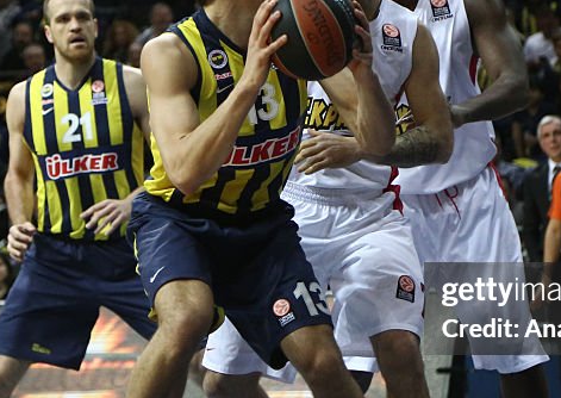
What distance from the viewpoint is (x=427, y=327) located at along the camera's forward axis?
11297mm

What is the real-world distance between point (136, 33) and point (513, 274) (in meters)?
10.4

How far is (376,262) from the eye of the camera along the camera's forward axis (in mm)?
5173

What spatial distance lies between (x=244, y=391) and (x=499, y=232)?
1.26m

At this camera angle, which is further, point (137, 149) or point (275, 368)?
point (137, 149)

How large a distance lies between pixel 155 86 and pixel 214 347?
94 centimetres

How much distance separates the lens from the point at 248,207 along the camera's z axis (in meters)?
4.95

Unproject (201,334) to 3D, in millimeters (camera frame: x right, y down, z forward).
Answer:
(-228, 393, 4724)

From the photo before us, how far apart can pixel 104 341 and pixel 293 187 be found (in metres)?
6.93

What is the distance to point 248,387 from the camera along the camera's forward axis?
207 inches

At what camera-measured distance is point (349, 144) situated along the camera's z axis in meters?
4.92

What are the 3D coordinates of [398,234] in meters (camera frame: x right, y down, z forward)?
(0.39, 0.12, 5.35)

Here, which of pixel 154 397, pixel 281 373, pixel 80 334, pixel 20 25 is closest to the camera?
pixel 154 397

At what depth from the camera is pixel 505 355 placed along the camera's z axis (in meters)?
5.71

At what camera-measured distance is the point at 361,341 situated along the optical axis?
5.54m

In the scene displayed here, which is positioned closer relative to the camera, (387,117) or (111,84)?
(387,117)

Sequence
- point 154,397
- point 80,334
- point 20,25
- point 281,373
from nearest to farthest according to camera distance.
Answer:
point 154,397
point 281,373
point 80,334
point 20,25

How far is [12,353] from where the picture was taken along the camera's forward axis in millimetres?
6806

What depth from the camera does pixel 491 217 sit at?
5.93 metres

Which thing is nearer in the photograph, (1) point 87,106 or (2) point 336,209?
(2) point 336,209

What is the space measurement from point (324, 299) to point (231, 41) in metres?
0.84

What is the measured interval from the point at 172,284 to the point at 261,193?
43 cm

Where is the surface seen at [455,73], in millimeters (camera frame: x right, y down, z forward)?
(660, -474, 6095)
